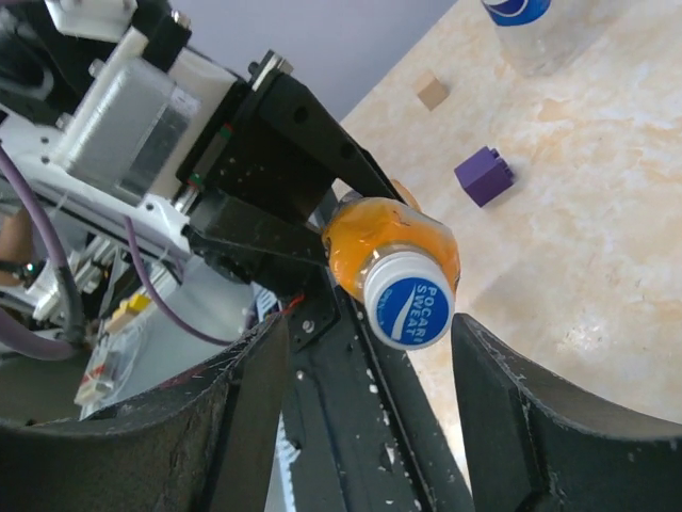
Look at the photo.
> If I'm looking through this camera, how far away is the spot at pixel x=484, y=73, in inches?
Approx. 20.7 inches
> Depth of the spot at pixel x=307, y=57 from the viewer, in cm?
Approx. 71.0 centimeters
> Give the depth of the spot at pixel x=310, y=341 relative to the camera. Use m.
Approx. 0.500 meters
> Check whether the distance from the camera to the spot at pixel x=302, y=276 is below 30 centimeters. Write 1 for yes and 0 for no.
0
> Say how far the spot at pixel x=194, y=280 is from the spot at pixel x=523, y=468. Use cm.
Approx. 78.5 centimeters
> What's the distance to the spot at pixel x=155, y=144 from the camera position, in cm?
Approx. 14.6 centimeters
